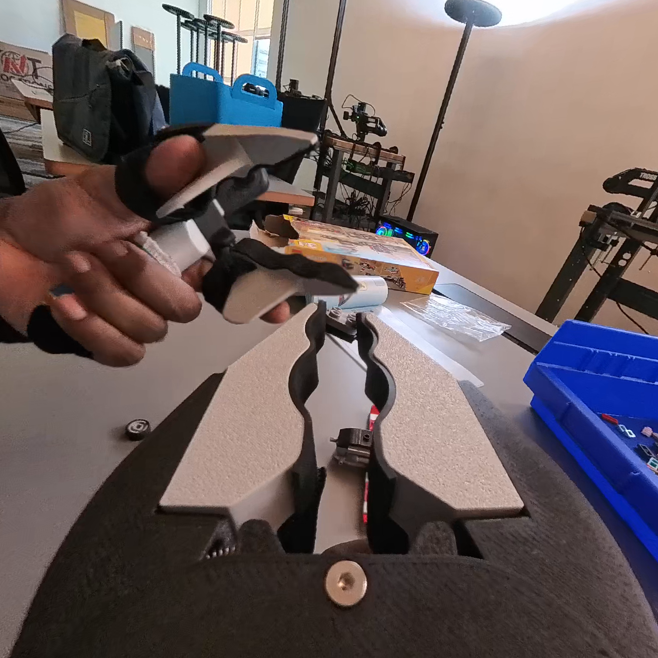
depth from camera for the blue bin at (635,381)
Its depth is about 36.7 cm.
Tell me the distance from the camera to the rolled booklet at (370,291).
About 48.8 cm from the camera.
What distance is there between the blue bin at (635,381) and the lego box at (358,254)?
Close to 39.8 cm.
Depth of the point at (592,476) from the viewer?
The point at (592,476) sits about 28.6 cm away.
